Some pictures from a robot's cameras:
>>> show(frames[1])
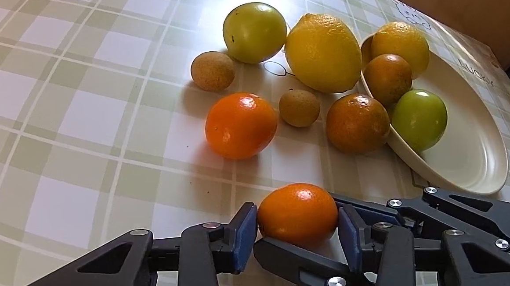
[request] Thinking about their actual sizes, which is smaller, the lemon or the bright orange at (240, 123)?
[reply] the bright orange
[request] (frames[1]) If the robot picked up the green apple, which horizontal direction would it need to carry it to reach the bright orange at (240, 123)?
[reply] left
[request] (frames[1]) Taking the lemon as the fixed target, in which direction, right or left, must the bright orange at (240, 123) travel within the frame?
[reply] right
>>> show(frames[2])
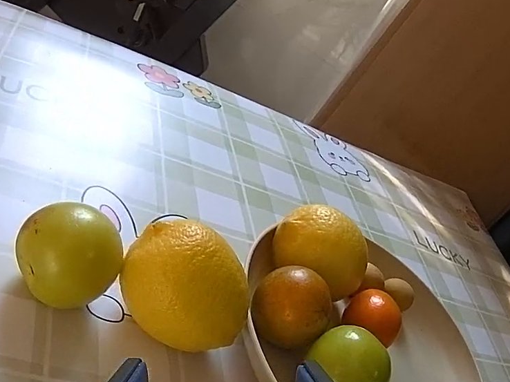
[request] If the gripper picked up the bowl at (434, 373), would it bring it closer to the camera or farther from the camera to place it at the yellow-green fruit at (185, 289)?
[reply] closer
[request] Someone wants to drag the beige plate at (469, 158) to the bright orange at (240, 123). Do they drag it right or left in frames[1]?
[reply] left
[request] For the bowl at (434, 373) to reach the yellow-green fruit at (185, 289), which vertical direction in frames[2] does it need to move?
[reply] up
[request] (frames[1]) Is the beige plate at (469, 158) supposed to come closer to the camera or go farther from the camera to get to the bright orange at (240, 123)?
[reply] closer
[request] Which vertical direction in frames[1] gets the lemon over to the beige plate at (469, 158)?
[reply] down
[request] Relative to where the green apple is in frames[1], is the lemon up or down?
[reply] up
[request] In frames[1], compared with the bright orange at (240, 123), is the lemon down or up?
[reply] up
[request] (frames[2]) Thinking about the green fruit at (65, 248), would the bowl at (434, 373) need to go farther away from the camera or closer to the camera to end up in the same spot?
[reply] closer
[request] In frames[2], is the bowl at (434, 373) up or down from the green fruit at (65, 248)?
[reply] down
